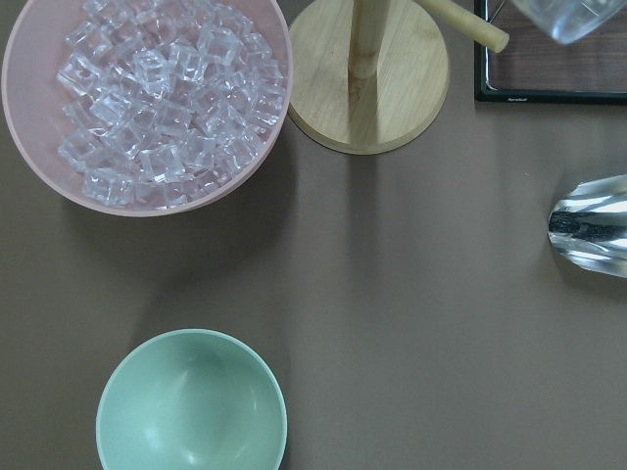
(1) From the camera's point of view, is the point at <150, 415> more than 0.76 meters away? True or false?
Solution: false
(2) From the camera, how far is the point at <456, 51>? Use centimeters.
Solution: 40.6
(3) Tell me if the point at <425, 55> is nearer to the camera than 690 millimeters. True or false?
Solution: true
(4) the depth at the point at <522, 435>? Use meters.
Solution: 0.368
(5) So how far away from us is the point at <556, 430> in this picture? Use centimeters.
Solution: 36.8
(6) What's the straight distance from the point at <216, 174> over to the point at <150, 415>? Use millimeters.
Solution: 201
